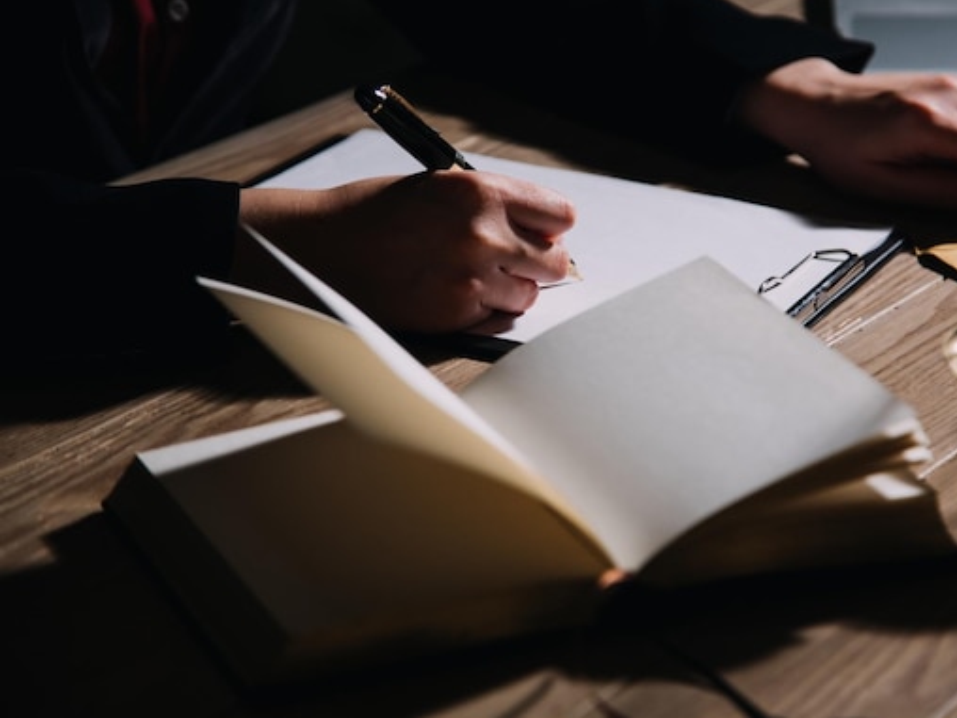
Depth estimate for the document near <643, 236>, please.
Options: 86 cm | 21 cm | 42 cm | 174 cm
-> 86 cm
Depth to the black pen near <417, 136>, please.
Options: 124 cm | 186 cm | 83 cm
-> 83 cm
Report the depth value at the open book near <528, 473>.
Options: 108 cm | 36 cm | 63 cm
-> 63 cm
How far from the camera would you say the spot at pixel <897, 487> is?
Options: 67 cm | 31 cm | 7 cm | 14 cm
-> 67 cm
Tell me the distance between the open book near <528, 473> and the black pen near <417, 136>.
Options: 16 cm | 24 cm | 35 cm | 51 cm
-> 24 cm
